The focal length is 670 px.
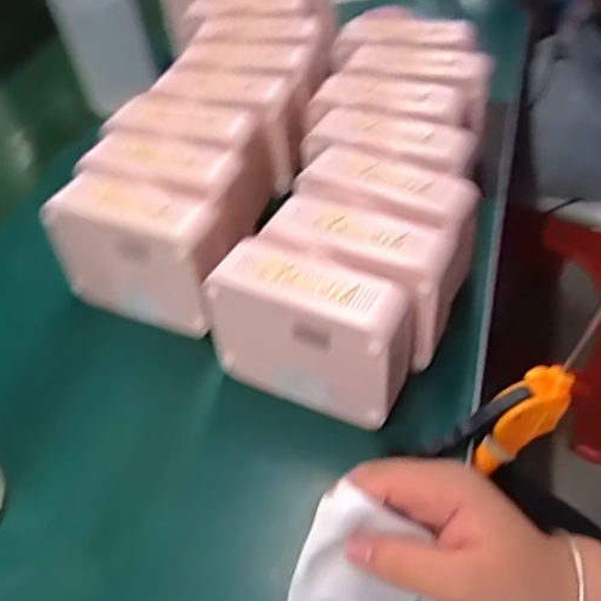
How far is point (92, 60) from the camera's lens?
70.9cm

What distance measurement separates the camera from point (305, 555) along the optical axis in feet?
1.066

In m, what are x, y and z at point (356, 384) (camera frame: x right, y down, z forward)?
(0.035, 0.053, 0.416)

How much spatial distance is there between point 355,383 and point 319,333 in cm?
4.2

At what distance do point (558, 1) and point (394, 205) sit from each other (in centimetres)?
51.8

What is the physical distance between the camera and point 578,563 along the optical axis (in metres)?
0.343

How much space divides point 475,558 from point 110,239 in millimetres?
315

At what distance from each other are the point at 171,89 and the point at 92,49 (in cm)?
18.8

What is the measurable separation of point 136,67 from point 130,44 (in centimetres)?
2.3

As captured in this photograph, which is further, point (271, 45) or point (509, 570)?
point (271, 45)

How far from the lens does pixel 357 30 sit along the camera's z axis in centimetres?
62.7

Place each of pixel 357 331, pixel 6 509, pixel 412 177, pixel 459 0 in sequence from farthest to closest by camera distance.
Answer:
1. pixel 459 0
2. pixel 412 177
3. pixel 6 509
4. pixel 357 331

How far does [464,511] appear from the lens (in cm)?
32.6

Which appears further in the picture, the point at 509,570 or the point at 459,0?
the point at 459,0

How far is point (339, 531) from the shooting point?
318mm

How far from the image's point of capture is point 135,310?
0.520 m

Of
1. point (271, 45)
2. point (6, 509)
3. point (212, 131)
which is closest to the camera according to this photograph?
point (6, 509)

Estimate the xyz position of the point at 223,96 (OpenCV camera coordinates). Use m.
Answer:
(-0.063, -0.166, 0.557)

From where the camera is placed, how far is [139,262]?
47.5 centimetres

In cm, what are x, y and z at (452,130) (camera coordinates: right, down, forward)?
(11.3, -12.5, 49.9)

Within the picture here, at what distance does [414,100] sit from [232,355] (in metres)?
0.247

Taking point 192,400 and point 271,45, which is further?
point 271,45

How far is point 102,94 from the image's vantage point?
73.4 centimetres
